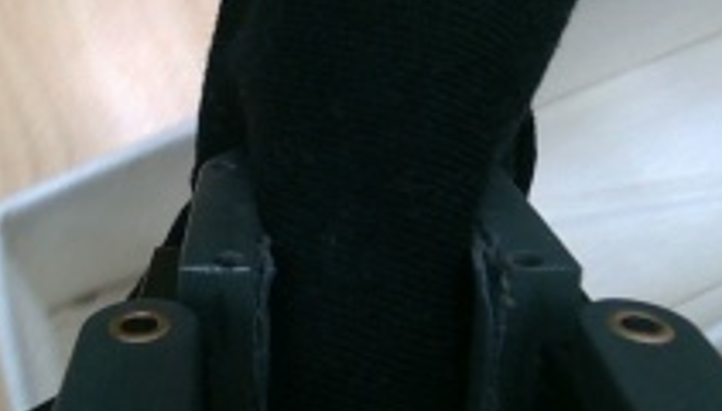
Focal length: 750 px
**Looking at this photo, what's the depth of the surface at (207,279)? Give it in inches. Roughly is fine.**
3 inches

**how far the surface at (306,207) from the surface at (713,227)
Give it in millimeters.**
289 millimeters

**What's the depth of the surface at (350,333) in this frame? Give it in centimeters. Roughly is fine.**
8 centimeters

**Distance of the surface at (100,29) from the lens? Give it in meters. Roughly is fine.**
0.31 meters

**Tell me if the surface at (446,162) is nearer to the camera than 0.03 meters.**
Nope

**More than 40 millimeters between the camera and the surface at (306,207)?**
Yep

